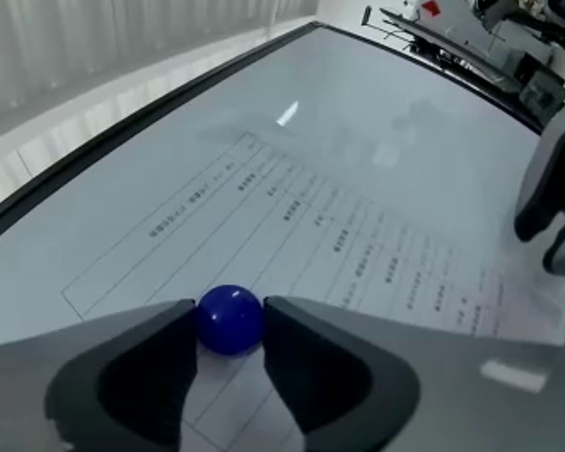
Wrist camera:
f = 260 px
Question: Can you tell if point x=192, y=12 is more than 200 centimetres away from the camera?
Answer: No

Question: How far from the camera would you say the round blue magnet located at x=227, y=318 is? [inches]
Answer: The depth is 4.1 inches.

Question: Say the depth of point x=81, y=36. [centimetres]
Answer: About 66.9 centimetres from the camera.

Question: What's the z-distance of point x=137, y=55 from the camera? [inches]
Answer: Somewhere near 38.9 inches.

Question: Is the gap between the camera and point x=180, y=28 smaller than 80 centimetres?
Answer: No

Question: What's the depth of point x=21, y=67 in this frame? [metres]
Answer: About 0.530 metres from the camera.

